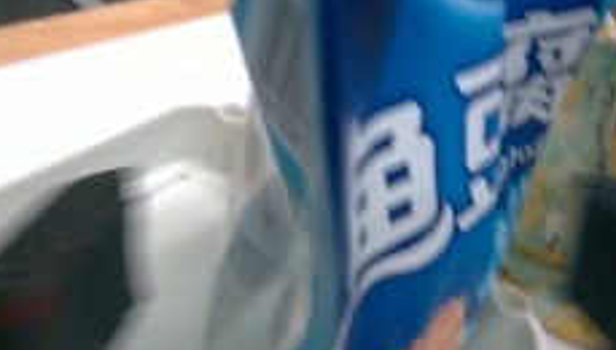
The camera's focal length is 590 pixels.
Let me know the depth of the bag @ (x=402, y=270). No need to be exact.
0.12 metres
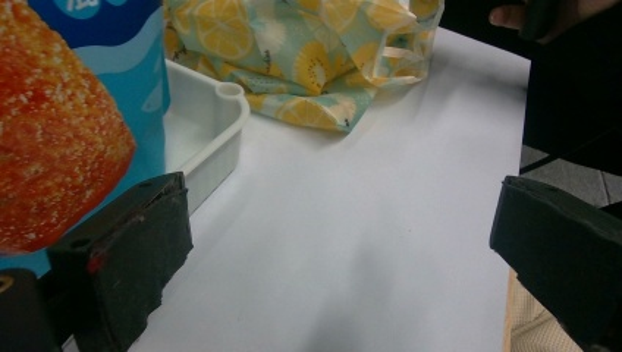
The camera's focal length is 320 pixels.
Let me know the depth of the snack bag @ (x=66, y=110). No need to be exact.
0.10 metres
